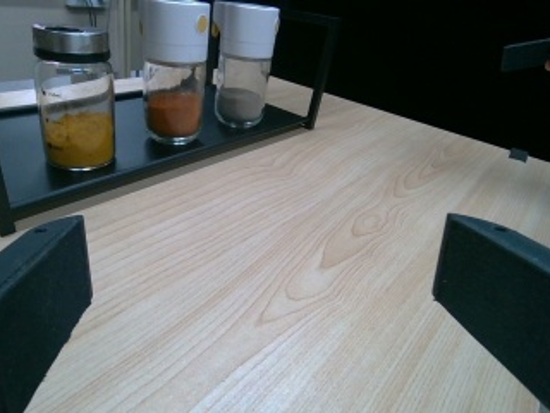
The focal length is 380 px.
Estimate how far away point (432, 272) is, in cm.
28.0
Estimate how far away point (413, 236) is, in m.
0.321
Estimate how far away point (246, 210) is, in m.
0.325
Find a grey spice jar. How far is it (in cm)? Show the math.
Pixel: (243, 64)
Opposite edges: (217, 65), (270, 65)
Span in the image = 270 - 217 = 53 px
Actual span ≈ 6.2 cm
Depth = focal length × actual span / span in the image = 380 × 6.2 / 53 = 44.5 cm
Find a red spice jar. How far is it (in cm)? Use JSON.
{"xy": [174, 73], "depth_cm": 36.3}
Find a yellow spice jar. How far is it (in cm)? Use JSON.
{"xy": [74, 98], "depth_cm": 29.9}
